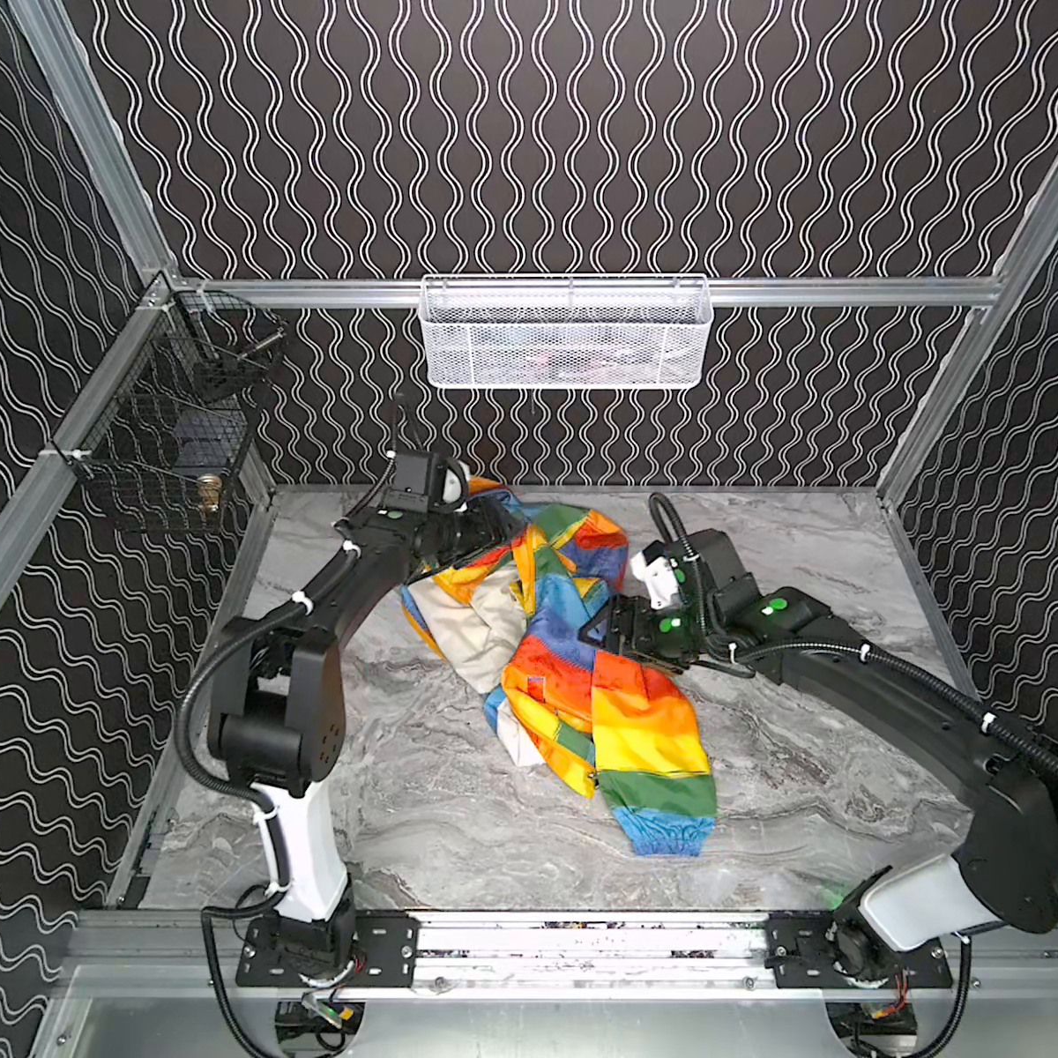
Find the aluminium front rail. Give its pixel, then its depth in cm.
(515, 959), 76.2 cm
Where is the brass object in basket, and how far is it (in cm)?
(210, 483), 82.0 cm
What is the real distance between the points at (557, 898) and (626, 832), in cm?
11.4
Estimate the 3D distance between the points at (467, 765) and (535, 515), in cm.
40.9
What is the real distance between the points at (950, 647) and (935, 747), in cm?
70.3
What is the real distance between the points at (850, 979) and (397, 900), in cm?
52.4
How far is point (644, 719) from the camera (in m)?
0.90
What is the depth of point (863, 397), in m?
1.11
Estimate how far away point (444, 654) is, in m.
0.99
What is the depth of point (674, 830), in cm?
83.6
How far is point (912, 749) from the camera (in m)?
0.50
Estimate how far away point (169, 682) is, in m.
0.97
